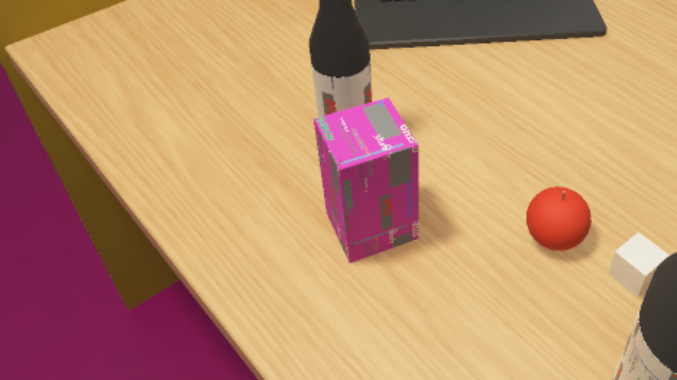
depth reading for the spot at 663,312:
41.2 cm
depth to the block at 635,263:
61.7 cm
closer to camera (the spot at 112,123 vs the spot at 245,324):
the spot at 245,324
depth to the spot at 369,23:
93.0 cm
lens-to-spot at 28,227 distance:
157.6 cm
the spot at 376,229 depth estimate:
66.6 cm
